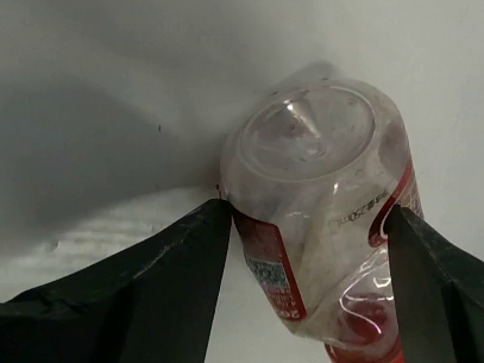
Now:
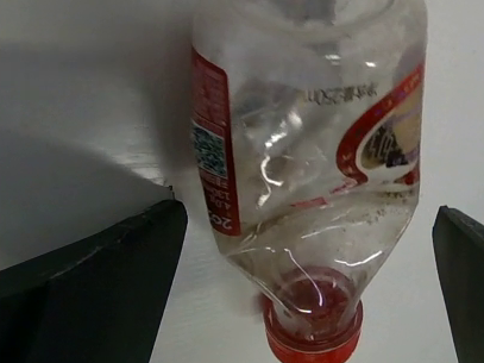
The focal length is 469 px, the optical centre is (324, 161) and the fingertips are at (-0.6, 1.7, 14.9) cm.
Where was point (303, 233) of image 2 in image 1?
[349, 286]
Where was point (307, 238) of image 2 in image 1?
[352, 287]
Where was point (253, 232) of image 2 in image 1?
[317, 309]
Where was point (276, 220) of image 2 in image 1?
[330, 291]
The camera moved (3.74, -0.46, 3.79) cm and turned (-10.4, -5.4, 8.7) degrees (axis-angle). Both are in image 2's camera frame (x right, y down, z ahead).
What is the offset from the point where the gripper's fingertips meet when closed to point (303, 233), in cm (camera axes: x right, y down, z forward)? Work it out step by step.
In image 1: (349, 286)
Lens distortion: small
With the camera's turn undone = (349, 286) rotated by (10.4, 5.4, -8.7) degrees = (404, 191)
Disparity in x = 404 - 303 = 101 px
Pixels from centre = 404 - 324 = 80 px
Depth = (focal length × move right - pixels from centre × move ahead) / disparity = (469 × 3.74 - 80 × 3.79) / 101 = (1754.06 - 303.2) / 101 = 1450.86 / 101 = 14.4 cm
Right of the camera = (x - centre x) × depth / focal length = (303 - 324) × 14.4 / 469 = -0.6 cm
Down from the camera = (y - centre y) × depth / focal length = (233 - 161) × 14.4 / 469 = 2.2 cm
Offset = (right, down, depth) - fingertips = (-0.6, 2.2, 14.4) - (-0.6, 1.7, 14.9) = (0.0, 0.5, -0.5) cm
Is that point where the fingertips would close? yes
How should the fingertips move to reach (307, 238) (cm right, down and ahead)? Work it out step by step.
In image 1: (352, 287)
Lens distortion: small
With the camera's turn undone = (352, 287) rotated by (10.4, 5.4, -8.7) degrees = (407, 191)
Disparity in x = 407 - 307 = 100 px
Pixels from centre = 407 - 324 = 83 px
Depth = (focal length × move right - pixels from centre × move ahead) / disparity = (469 × 3.74 - 83 × 3.79) / 100 = (1754.06 - 314.57) / 100 = 1439.49 / 100 = 14.4 cm
Right of the camera = (x - centre x) × depth / focal length = (307 - 324) × 14.4 / 469 = -0.5 cm
Down from the camera = (y - centre y) × depth / focal length = (238 - 161) × 14.4 / 469 = 2.4 cm
Offset = (right, down, depth) - fingertips = (-0.5, 2.4, 14.4) - (-0.6, 1.7, 14.9) = (0.1, 0.7, -0.5) cm
Is that point where the fingertips would close? yes
